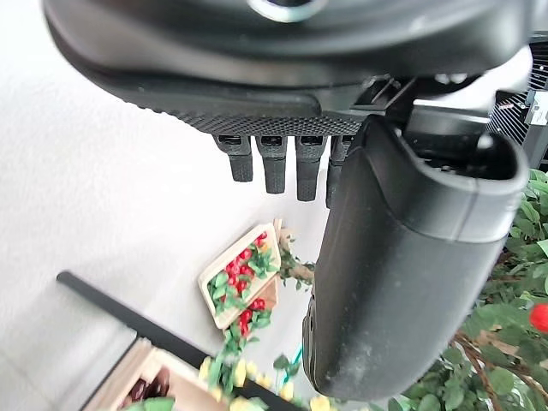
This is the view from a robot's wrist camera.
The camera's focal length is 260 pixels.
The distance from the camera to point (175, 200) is 0.774m.
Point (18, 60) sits 0.429m from the camera.
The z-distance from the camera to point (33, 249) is 0.508m.
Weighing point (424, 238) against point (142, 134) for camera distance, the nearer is point (424, 238).
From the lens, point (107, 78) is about 0.055m away.
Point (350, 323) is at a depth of 0.066m.
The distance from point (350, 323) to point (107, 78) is 0.079m.
